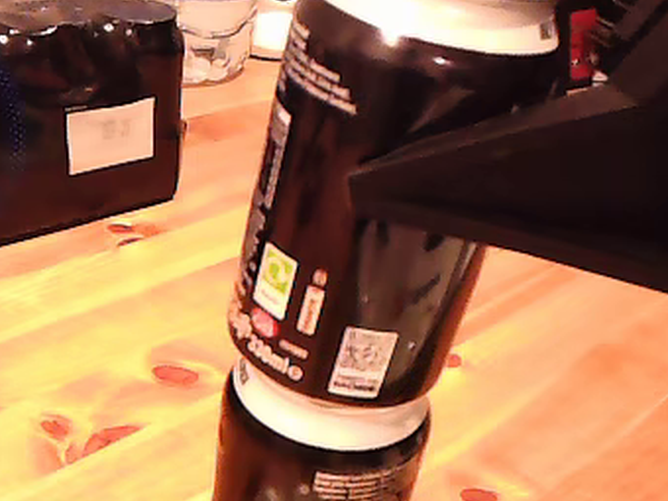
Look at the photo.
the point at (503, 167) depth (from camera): 19.6 centimeters
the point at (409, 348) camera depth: 22.9 centimeters
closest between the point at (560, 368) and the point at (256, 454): the point at (256, 454)
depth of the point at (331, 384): 23.1 centimeters
